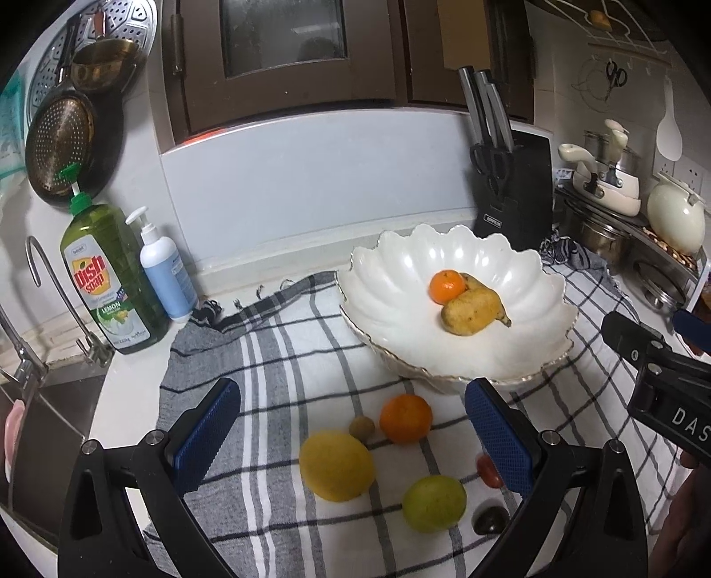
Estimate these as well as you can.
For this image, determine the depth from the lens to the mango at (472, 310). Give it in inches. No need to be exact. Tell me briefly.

11 inches or so.

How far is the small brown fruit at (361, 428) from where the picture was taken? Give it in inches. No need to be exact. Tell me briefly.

About 9 inches.

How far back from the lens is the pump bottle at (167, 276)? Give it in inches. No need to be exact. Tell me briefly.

About 13 inches from the camera.

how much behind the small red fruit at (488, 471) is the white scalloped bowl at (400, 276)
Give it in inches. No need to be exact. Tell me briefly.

8 inches farther.

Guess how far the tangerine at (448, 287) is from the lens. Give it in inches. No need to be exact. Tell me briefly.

About 13 inches from the camera.

